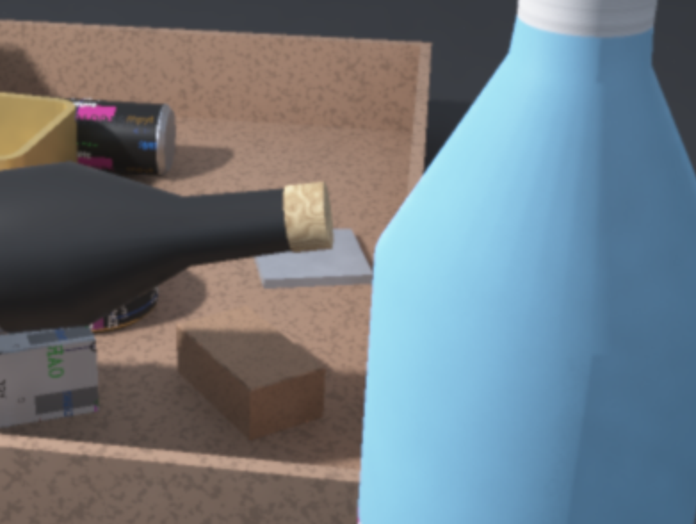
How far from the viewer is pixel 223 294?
2.646ft

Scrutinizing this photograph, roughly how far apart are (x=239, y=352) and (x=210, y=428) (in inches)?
1.67

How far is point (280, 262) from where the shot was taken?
0.836m

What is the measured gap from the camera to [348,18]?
54.52 inches

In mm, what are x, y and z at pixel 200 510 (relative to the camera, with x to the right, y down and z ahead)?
(-59, 100, 529)

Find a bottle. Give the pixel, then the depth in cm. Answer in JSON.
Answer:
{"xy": [536, 414], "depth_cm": 30.3}

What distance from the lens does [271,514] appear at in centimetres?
52.6

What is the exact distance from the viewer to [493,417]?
30.7 cm

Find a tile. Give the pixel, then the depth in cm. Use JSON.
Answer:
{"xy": [317, 266], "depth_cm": 83.4}

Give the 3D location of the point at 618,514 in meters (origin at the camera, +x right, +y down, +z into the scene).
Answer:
(0.063, 0.059, 0.317)

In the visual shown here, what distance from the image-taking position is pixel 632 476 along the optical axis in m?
0.314

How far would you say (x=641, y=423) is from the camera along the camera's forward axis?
0.307 metres

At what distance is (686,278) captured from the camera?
0.999 feet
